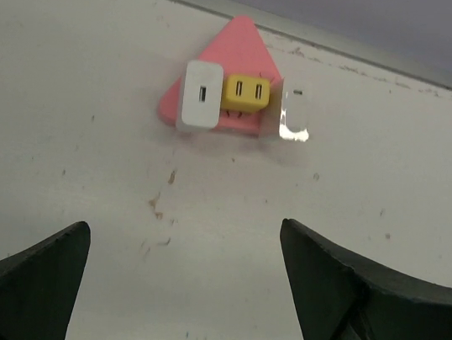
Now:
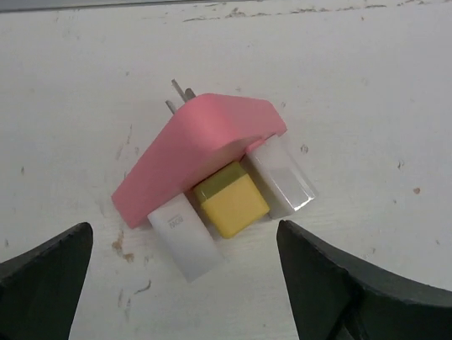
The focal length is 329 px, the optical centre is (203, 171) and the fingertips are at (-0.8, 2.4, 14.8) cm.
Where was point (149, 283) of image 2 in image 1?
[168, 240]
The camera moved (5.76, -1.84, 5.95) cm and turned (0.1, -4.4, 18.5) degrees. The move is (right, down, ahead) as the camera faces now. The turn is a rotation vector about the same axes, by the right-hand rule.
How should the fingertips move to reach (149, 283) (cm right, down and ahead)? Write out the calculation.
In image 1: (168, 240)
Lens distortion: small
Corrected for the turn = (168, 240) rotated by (-0.1, 4.4, -18.5) degrees = (217, 244)
Shift in x = 217 - 149 = 68 px
Pixels from centre = 217 - 203 = 14 px
Depth = (focal length * move right - pixels from centre * move ahead) / shift = (329 * 5.76 - 14 * 5.95) / 68 = (1895.04 - 83.3) / 68 = 1811.74 / 68 = 26.6 cm
Right of the camera = (x - centre x) * depth / focal length = (149 - 203) * 26.6 / 329 = -4.4 cm
Down from the camera = (y - centre y) * depth / focal length = (283 - 171) * 26.6 / 329 = 9.1 cm
From the fingertips = (right, down, depth) - fingertips = (-4.4, 9.1, 26.6) - (-0.8, 2.4, 14.8) = (-3.6, 6.7, 11.8) cm
If I closed now, would that point be between the fingertips? no
